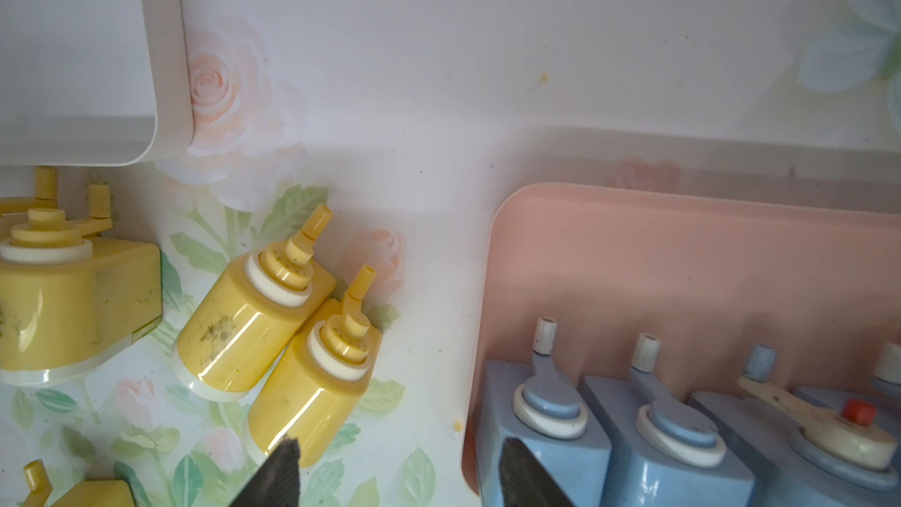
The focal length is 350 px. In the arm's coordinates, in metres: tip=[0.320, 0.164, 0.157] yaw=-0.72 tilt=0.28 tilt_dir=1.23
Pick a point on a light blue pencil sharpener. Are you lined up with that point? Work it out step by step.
Light blue pencil sharpener: pixel (534, 408)
Going straight down, the gripper lands at: (424, 287)
Offset right in the image ≈ 0.058 m
Offset up in the image ≈ -0.034 m
Image right, in the arm's axes = (cos(yaw), sin(yaw)) = (cos(-0.72), sin(-0.72)) = (0.752, -0.659)
Image up, in the arm's axes = (-sin(yaw), cos(yaw)) = (0.659, 0.752)
Move = offset right * image right + offset up * image up = 0.058 * (0.752, -0.659) + (-0.034) * (0.659, 0.752) = (0.021, -0.064) m
Goal = tip + move = (0.320, 0.164) + (0.021, -0.064) = (0.341, 0.100) m
Distance to move = sqrt(0.021^2 + (-0.064)^2) = 0.067 m
Lined up (within 0.02 m)? 0.067 >= 0.02, so no
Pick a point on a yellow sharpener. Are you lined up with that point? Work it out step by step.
Yellow sharpener: pixel (73, 287)
Going straight down, the gripper lands at: (424, 287)
Offset right in the image ≈ -0.191 m
Offset up in the image ≈ 0.012 m
Image right, in the arm's axes = (cos(yaw), sin(yaw)) = (cos(-0.72), sin(-0.72)) = (0.752, -0.659)
Image up, in the arm's axes = (-sin(yaw), cos(yaw)) = (0.659, 0.752)
Move = offset right * image right + offset up * image up = -0.191 * (0.752, -0.659) + 0.012 * (0.659, 0.752) = (-0.136, 0.135) m
Goal = tip + move = (0.320, 0.164) + (-0.136, 0.135) = (0.184, 0.299) m
Distance to move = sqrt((-0.136)^2 + 0.135^2) = 0.192 m
Lined up (within 0.02 m)? 0.192 >= 0.02, so no
